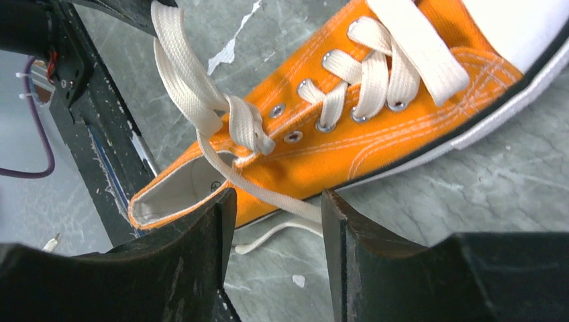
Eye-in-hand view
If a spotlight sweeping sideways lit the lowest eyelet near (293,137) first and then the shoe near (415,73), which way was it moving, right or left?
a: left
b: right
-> b
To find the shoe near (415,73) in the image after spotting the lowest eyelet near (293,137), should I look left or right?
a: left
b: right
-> b
